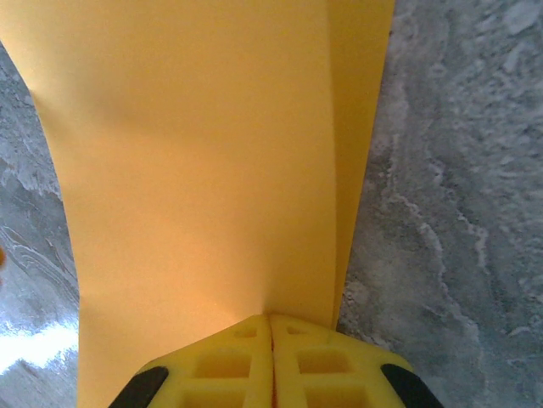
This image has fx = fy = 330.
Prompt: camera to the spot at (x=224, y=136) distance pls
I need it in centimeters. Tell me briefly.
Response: The depth at the spot at (x=224, y=136) is 7.3 centimeters.

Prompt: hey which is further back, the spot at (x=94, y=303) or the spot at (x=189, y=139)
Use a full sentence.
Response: In this photo, of the spot at (x=94, y=303) and the spot at (x=189, y=139), the more distant one is the spot at (x=94, y=303).

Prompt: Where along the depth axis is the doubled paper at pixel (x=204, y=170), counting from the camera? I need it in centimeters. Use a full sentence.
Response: Measured from the camera, the doubled paper at pixel (x=204, y=170) is 8.0 centimeters away.

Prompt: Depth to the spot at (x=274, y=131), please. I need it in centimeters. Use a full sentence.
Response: As far as I can tell, the spot at (x=274, y=131) is 6.7 centimeters from the camera.

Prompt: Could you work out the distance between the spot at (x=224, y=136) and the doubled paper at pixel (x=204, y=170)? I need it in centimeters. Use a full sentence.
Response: The distance separating the spot at (x=224, y=136) and the doubled paper at pixel (x=204, y=170) is roughly 1.1 centimeters.

